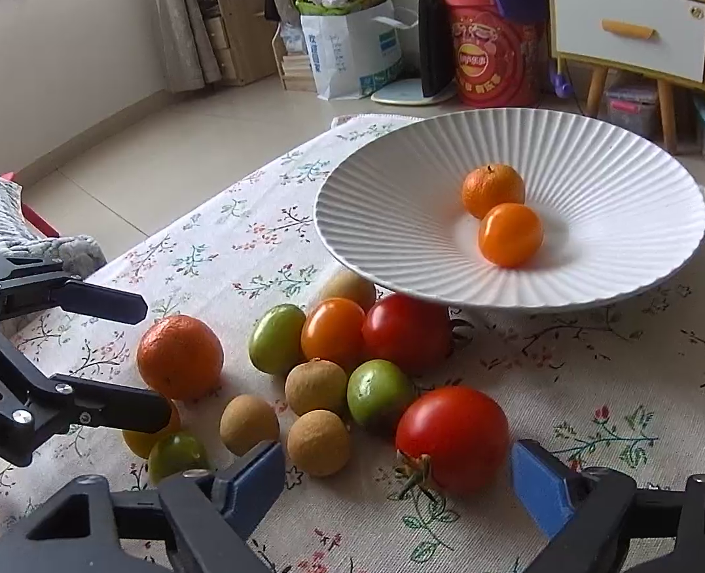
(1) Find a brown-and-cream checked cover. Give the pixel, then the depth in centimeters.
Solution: I don't see the brown-and-cream checked cover anywhere in the frame.
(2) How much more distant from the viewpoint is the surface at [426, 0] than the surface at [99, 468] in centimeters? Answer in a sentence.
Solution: From the viewpoint, the surface at [426, 0] is farther than the surface at [99, 468] by approximately 93.2 cm.
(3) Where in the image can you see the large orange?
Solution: [179, 357]
